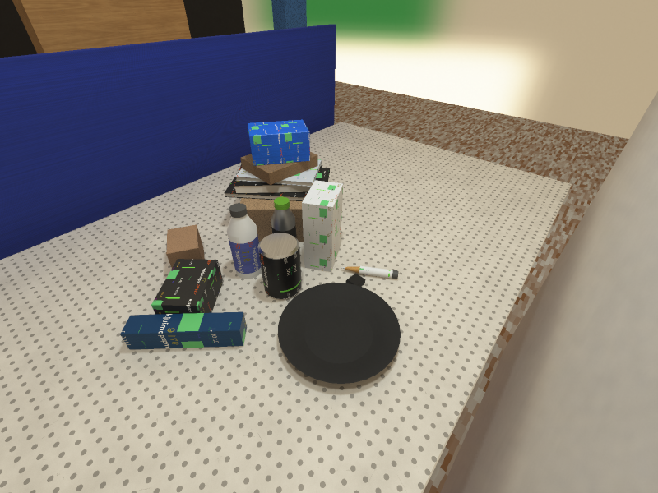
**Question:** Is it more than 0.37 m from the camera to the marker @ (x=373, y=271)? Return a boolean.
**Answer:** True

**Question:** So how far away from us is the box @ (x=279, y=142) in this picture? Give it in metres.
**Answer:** 0.695 m.

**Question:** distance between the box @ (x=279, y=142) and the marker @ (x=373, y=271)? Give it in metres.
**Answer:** 0.337 m.

